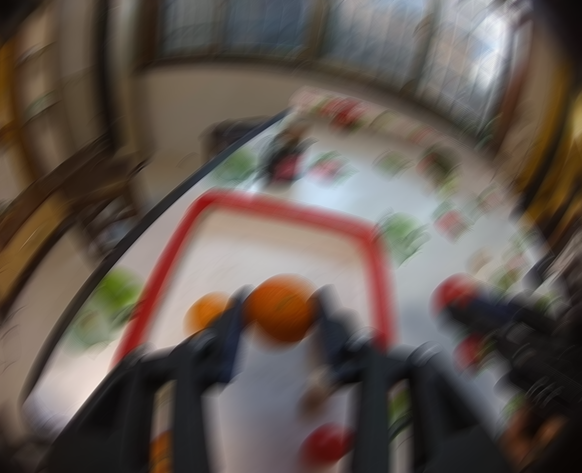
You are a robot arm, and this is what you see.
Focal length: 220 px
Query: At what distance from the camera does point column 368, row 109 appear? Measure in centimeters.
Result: roughly 106.5 centimeters
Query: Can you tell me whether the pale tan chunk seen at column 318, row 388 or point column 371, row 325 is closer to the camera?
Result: the pale tan chunk seen at column 318, row 388
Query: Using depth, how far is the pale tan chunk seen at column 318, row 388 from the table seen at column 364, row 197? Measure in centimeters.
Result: roughly 29.4 centimeters
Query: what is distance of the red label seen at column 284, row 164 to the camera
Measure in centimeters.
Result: roughly 30.2 centimeters
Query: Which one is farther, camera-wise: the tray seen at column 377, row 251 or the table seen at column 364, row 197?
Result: the table
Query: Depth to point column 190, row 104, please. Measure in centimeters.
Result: roughly 134.4 centimeters
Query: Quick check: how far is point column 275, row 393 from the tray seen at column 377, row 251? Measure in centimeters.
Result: roughly 17.5 centimeters
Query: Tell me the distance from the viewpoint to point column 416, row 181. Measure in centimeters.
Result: roughly 42.7 centimeters
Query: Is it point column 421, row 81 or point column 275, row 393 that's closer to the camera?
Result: point column 275, row 393
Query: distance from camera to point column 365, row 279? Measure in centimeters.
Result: roughly 23.2 centimeters
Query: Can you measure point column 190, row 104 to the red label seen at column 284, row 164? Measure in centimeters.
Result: roughly 151.8 centimeters
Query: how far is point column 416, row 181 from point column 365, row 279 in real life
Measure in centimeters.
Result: roughly 33.9 centimeters
